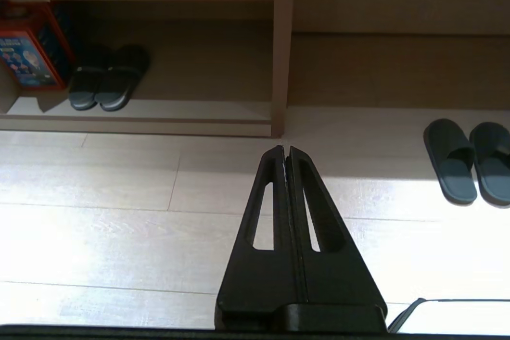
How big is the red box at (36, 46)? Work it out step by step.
Actual size ~ 16.9 cm
Endpoints: (7, 69), (54, 33)
Size in the image = sqrt((54 - 7)**2 + (69 - 33)**2) = 59 px
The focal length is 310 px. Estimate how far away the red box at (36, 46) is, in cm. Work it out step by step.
Distance from the camera = focal length * actual size / size in the image = 310 * 16.9 / 59 = 88.8 cm
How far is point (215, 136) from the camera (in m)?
0.939
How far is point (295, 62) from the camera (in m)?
1.100
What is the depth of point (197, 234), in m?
0.773
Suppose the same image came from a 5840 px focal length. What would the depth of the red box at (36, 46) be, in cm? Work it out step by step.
Distance from the camera = focal length * actual size / size in the image = 5840 * 16.9 / 59 = 1672.8 cm
